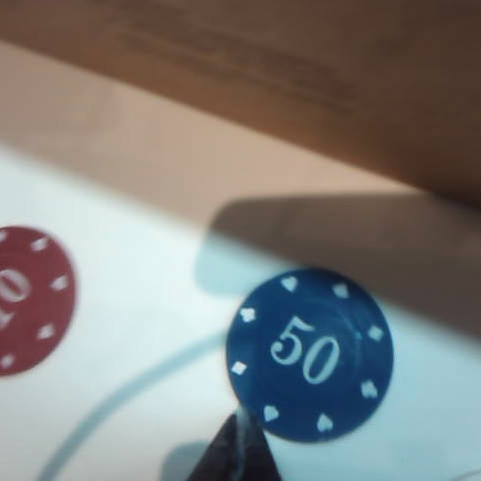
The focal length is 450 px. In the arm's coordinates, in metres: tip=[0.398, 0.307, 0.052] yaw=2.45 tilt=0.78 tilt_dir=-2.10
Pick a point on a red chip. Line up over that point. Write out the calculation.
Red chip: pixel (17, 278)
Going straight down, the gripper lands at: (254, 409)
Gap right in the picture ≈ -0.065 m
Gap up in the picture ≈ 0.030 m
Picture right, in the arm's axes = (cos(yaw), sin(yaw)) = (cos(2.45), sin(2.45)) = (-0.770, 0.638)
Picture up, in the arm's axes = (-sin(yaw), cos(yaw)) = (-0.638, -0.770)
Move = gap right · picture right + gap up · picture up = -0.065 · (-0.770, 0.638) + 0.030 · (-0.638, -0.770) = (0.031, -0.065) m
Target = tip + move = (0.398, 0.307) + (0.031, -0.065) = (0.429, 0.242) m
Distance to move = √(0.031² + (-0.065)²) = 0.072 m
Lined up before moving (within 0.02 m)? 0.072 ≥ 0.02, so no
